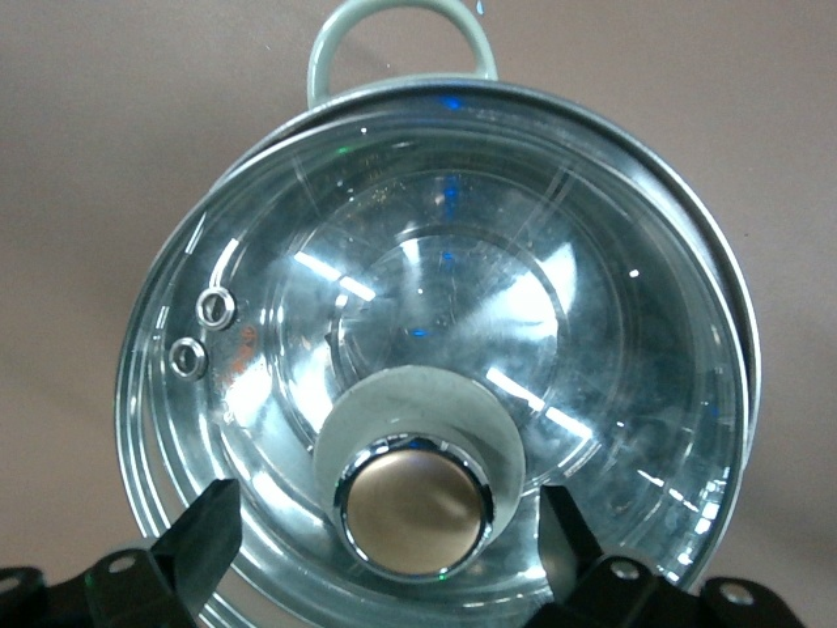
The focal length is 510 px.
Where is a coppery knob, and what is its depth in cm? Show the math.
Position in the image: (416, 504)
Edges: (365, 464), (462, 561)
Size in the image = sqrt((462 - 365)^2 + (561 - 464)^2) = 137 px
Real size ≈ 3.7 cm
Distance = focal length * real size / size in the image = 510 * 3.7 / 137 = 13.8 cm
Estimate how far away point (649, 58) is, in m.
0.284
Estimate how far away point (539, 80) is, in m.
0.290
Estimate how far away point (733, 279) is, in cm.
18.3
